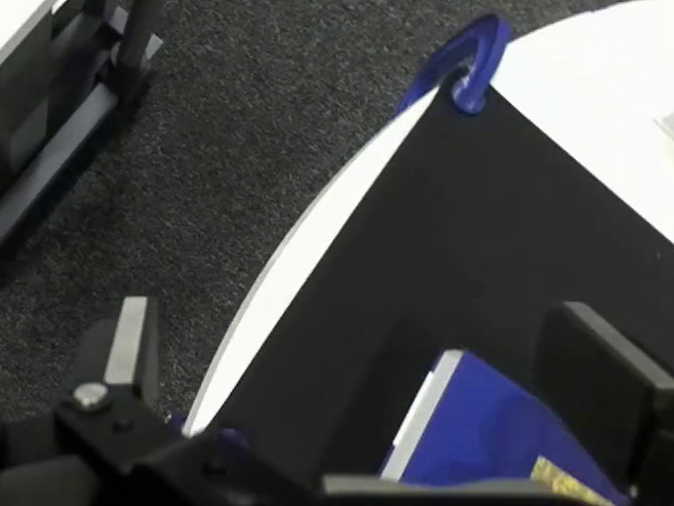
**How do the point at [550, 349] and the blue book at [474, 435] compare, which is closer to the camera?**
point at [550, 349]

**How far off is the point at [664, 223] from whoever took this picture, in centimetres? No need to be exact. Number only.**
64

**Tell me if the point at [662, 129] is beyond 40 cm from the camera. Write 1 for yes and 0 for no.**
1

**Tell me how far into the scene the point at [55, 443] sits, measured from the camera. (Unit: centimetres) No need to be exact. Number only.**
11

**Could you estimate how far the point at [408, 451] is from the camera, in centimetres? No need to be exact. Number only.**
49

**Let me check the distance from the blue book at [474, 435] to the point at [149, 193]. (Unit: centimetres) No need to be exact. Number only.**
85

